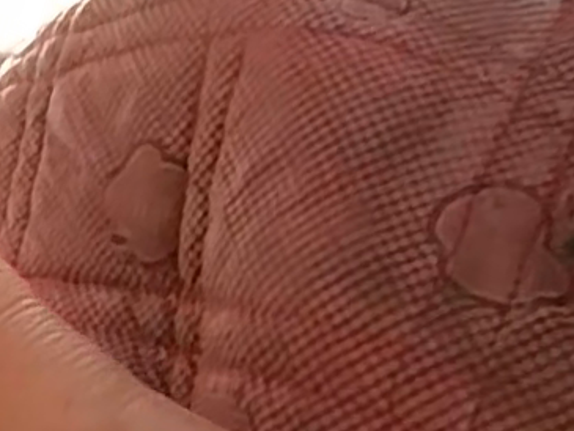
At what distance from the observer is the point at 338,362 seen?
0.248m

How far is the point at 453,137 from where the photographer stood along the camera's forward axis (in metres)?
0.280

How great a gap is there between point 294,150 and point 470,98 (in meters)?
0.053

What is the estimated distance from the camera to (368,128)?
27.8 centimetres

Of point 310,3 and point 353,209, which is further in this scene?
point 310,3

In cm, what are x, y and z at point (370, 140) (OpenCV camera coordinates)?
(2.2, -2.0, 27.5)

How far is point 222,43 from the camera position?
0.321m

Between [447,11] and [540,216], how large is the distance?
7.4 centimetres

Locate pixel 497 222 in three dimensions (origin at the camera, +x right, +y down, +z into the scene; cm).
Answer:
(5.5, 0.2, 27.0)

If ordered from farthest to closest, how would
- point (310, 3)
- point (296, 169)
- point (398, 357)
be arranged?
point (310, 3) > point (296, 169) > point (398, 357)

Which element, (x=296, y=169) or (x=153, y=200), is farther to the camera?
(x=153, y=200)

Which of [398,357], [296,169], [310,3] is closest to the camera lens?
[398,357]

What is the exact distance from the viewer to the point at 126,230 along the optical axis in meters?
0.330

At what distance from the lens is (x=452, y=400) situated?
23.7 centimetres

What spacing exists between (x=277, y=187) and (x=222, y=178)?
1.00 inches

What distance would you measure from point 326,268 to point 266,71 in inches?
2.93

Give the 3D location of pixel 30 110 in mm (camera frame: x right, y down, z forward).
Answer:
(-102, -42, 382)

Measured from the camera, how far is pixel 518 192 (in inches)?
10.92

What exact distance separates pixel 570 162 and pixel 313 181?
0.072 m

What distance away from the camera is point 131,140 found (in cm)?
33.3

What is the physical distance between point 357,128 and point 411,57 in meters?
0.031

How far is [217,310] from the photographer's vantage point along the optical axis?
29.0 cm
